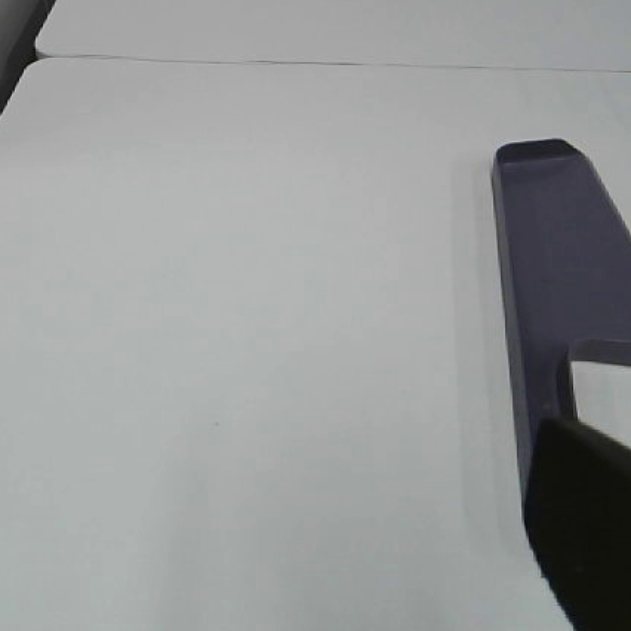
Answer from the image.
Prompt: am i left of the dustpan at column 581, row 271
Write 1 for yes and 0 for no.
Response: 1

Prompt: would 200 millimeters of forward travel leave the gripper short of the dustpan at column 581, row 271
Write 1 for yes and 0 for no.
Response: 1

